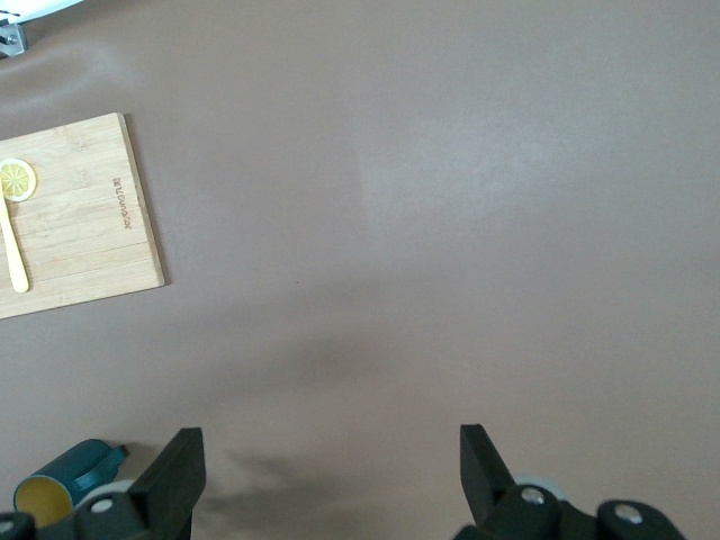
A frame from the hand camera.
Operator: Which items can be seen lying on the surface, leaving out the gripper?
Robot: cutting board, citrus slice, pale utensil, mug
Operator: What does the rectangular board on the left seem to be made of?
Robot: light wood or bamboo
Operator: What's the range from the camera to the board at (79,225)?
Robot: Roughly 59.2 centimeters.
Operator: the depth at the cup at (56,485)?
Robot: Looks like 54.7 centimeters.
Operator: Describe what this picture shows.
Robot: A plain grey-brown surface seen from above, with a light cutting board holding a citrus slice and a pale utensil on the left, a teal mug lying on its side at the lower left, and black gripper fingers along the bottom edge.
